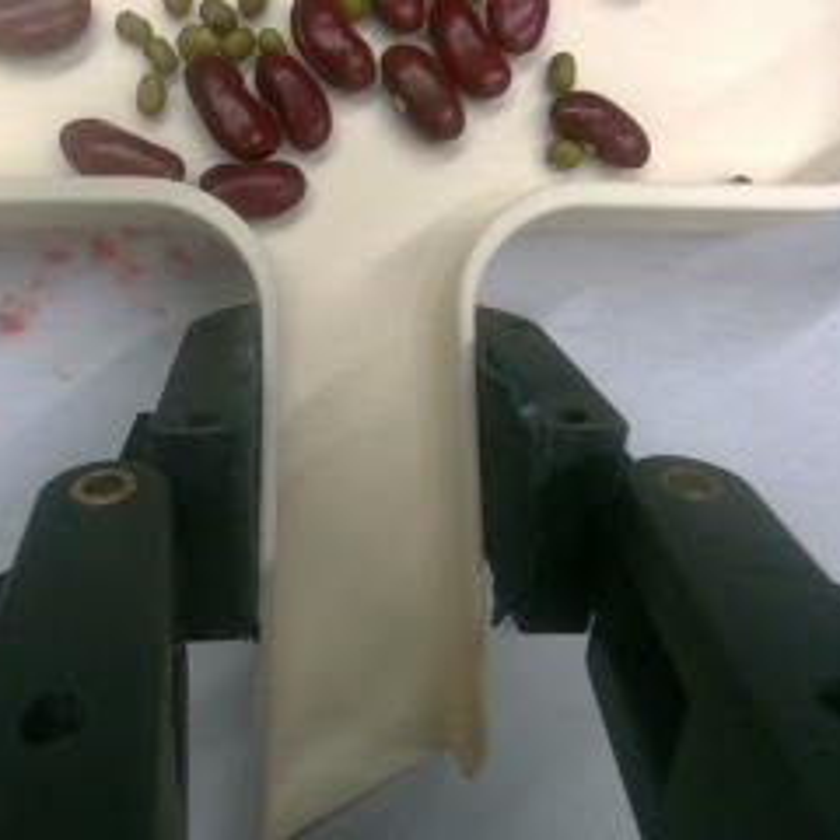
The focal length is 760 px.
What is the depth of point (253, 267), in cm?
8.5
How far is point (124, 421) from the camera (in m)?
0.11
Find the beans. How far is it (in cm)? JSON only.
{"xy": [313, 82], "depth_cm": 9.8}
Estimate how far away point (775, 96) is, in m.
0.10
